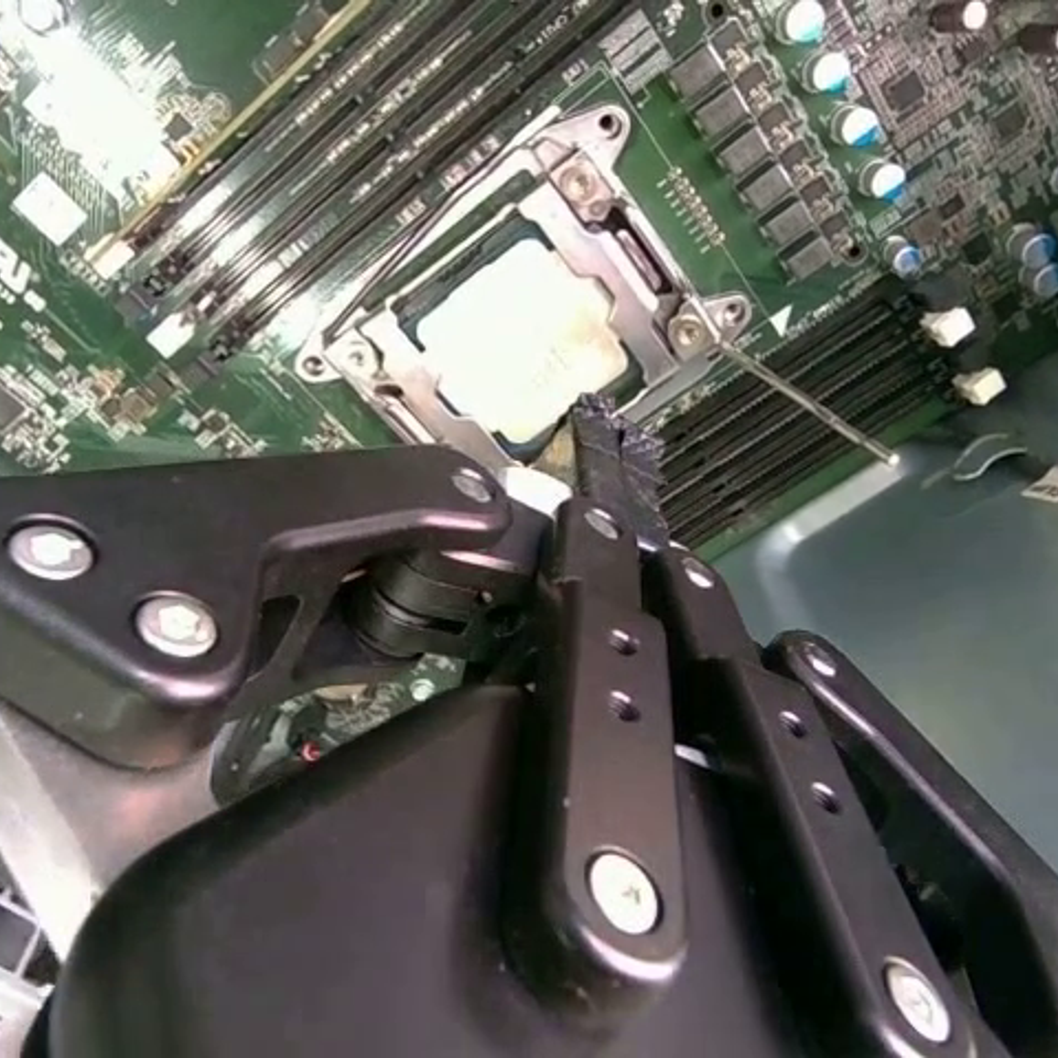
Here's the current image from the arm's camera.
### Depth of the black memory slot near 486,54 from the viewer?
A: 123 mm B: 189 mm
B

